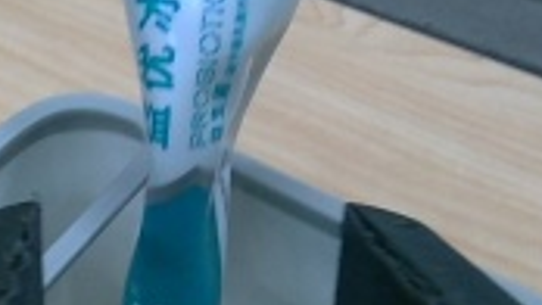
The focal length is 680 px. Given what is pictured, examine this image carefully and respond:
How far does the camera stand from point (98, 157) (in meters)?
0.180

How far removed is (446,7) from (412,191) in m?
1.215

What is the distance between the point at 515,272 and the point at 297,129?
4.46 inches

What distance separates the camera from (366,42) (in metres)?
0.390

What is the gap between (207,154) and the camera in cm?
10.0

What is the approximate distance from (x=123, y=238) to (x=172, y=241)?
52mm

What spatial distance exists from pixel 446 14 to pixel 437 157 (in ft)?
3.851

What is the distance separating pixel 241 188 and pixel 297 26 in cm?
24.0

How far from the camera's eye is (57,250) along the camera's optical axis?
0.139 metres

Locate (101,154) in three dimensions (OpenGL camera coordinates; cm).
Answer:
(-4.6, 0.0, -17.9)

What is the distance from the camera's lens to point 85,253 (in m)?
0.152

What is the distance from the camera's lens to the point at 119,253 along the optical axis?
168 mm

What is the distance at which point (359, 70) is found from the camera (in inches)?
14.72

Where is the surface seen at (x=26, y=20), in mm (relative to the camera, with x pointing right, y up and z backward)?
(-137, 75, -369)

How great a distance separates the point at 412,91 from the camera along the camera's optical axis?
368mm

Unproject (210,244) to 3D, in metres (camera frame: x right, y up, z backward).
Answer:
(-0.011, -0.016, -0.121)

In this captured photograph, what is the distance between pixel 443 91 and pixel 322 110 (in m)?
0.065

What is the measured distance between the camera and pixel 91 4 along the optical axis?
0.386 m
